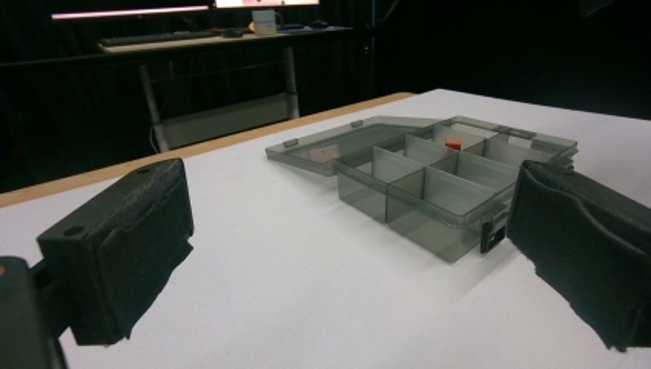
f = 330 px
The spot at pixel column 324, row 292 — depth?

21.4 cm

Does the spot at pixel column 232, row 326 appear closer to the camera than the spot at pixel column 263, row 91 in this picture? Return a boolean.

True

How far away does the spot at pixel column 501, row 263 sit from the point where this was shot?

23.1 cm

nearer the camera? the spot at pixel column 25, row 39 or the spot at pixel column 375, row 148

The spot at pixel column 375, row 148

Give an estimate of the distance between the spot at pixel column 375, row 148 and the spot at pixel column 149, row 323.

22.8 cm

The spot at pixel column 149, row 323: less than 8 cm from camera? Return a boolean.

False

